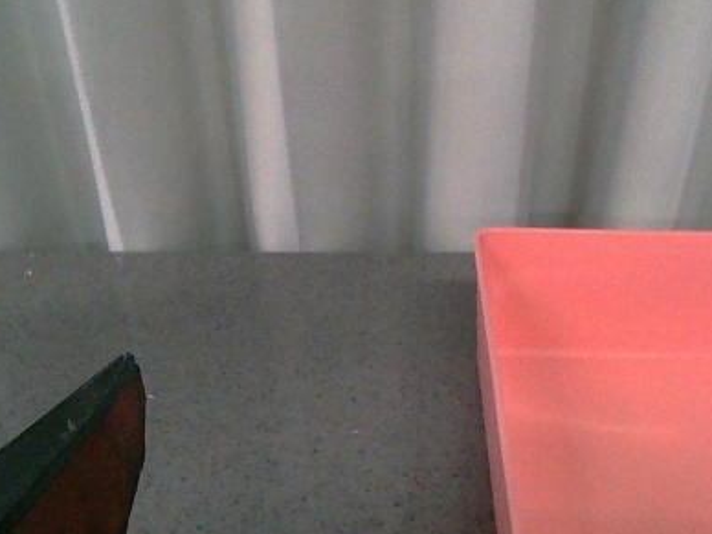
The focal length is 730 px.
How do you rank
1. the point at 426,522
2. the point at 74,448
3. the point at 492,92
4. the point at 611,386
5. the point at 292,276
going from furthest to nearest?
the point at 292,276 > the point at 492,92 > the point at 611,386 > the point at 426,522 > the point at 74,448

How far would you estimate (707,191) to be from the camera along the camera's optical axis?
65.3cm

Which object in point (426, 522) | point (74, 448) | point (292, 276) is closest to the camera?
point (74, 448)

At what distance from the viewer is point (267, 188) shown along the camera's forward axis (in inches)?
25.81

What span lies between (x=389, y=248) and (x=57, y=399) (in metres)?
0.329

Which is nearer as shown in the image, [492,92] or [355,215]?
[492,92]

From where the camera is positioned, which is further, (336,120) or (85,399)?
(336,120)

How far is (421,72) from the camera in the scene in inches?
23.85

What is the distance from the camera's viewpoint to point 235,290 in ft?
2.111

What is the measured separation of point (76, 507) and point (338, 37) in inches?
21.26

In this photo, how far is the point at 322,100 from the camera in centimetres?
60.7

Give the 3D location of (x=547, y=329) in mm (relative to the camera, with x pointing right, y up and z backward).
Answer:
(146, -47, -557)

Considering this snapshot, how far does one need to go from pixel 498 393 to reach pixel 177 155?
41.4cm

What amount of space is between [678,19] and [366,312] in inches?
13.35

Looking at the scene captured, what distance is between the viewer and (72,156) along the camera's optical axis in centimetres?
67.4

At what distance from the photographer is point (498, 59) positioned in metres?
0.580

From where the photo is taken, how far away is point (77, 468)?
0.083 m

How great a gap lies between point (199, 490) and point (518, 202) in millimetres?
367

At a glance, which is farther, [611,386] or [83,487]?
[611,386]

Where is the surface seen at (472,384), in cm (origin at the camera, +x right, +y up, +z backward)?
(8.5, -8.4, -53.7)

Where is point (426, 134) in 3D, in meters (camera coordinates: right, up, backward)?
(0.062, 0.116, -0.634)

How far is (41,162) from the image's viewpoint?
27.31 inches

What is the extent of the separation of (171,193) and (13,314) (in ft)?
0.560
